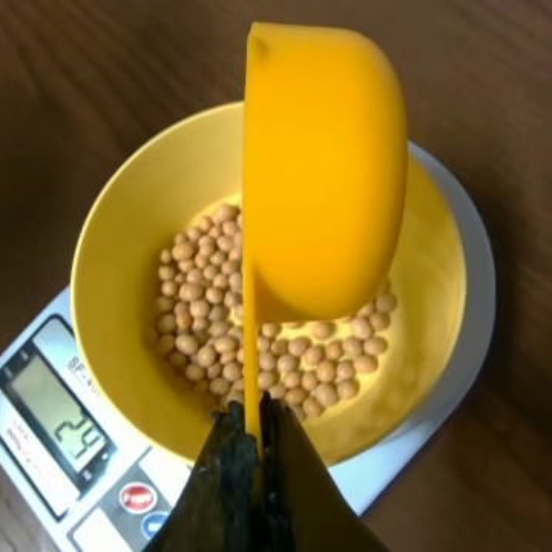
What's the 3D distance the scoop at <293, 209> to the small display at <71, 430>? Roughly is fine.
157 mm or so.
Does the small display at <71, 430> have a width larger than 8 mm? (Y/N)
Y
Out of the scale at <98, 482> and the scoop at <293, 209>, which one is the farther away?
The scale lies farther out.
